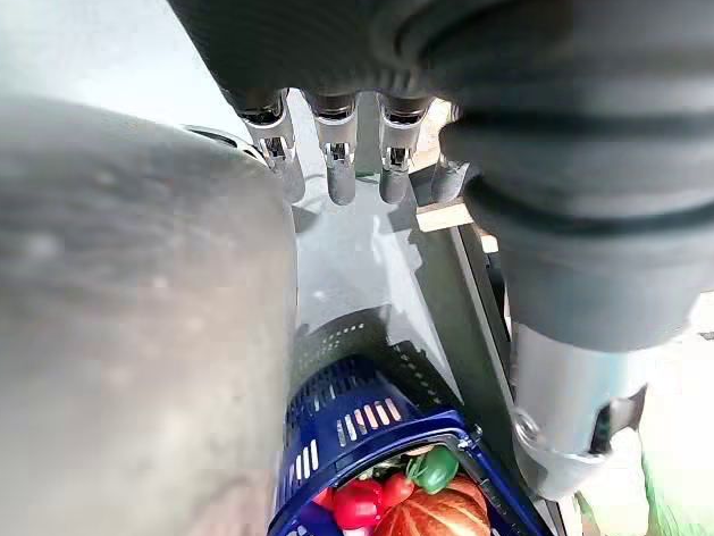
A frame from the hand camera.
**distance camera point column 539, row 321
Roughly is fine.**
approximately 0.07 metres

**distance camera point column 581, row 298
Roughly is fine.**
approximately 0.06 metres

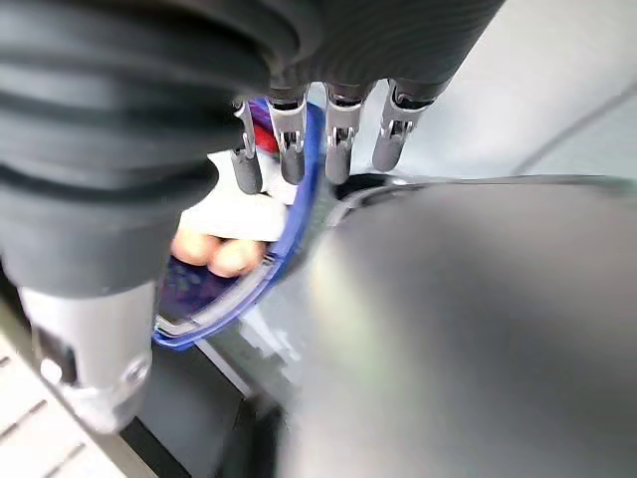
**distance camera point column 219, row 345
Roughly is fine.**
approximately 0.77 metres

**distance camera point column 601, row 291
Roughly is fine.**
approximately 0.12 metres

